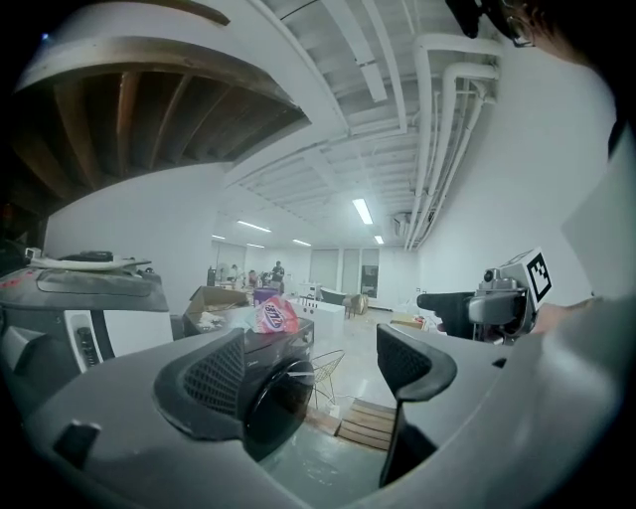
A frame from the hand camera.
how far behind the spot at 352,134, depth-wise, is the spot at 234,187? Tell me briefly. About 4.7 feet.
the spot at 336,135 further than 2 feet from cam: yes
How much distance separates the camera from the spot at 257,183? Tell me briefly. Approximately 7.9 feet.
